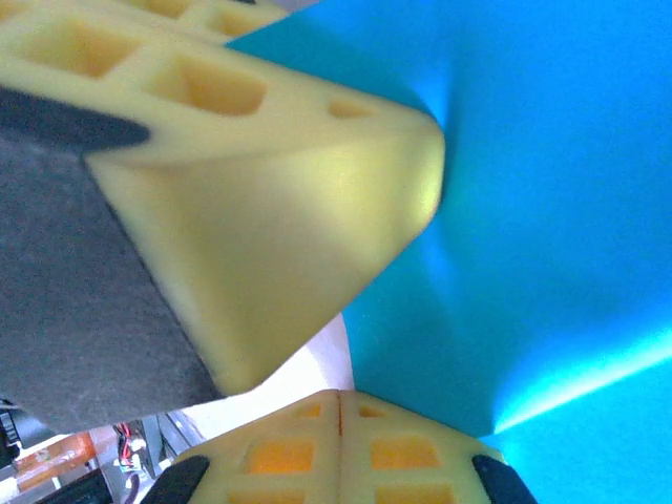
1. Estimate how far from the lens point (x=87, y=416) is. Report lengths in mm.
~56 mm.
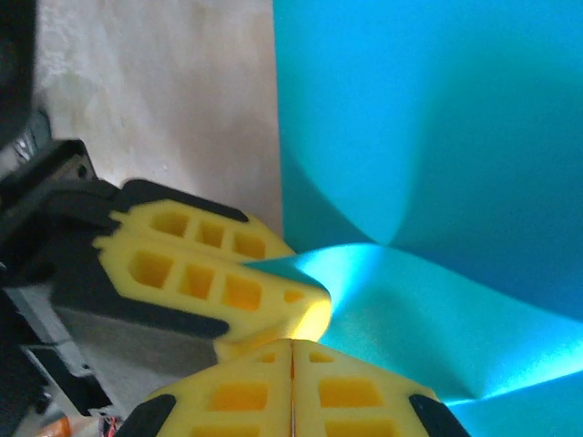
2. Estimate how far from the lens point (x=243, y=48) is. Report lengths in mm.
~121 mm.
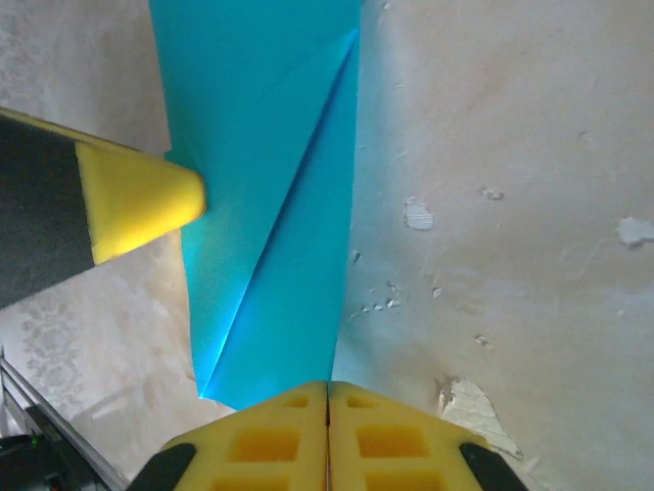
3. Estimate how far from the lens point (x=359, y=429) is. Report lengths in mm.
~70 mm.
